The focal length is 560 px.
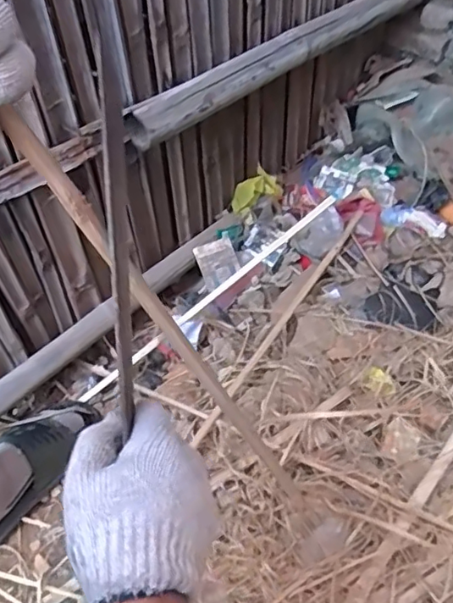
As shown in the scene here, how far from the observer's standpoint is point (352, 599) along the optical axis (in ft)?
2.28

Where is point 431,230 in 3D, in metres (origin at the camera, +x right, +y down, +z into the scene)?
(0.388, -0.134, 1.073)

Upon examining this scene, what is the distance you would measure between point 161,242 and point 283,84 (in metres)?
0.38

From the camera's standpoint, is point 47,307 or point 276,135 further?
point 276,135

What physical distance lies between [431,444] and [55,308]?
603mm

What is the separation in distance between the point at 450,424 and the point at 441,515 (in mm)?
141

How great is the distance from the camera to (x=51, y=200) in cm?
75.9

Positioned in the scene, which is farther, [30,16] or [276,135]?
[276,135]

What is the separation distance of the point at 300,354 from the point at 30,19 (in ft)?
2.02

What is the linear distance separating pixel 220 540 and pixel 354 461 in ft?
0.70

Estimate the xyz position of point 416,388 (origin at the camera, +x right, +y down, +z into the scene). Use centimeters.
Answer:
(29.3, 13.4, 87.5)

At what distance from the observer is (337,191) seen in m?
1.16

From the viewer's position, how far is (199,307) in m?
0.93

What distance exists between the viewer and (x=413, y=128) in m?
1.19

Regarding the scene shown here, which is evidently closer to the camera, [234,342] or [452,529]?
[452,529]

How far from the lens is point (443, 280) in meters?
0.97

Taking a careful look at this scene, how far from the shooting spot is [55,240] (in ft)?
2.65

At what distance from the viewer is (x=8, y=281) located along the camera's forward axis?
787 millimetres

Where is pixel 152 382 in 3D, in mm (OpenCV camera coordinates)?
(-125, 137, 947)

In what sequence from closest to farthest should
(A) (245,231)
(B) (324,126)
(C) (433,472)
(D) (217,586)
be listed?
(D) (217,586), (C) (433,472), (A) (245,231), (B) (324,126)

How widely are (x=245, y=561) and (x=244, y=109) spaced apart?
2.370ft

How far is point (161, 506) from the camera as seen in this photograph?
336 millimetres

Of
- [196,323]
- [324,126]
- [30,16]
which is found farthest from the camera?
[324,126]
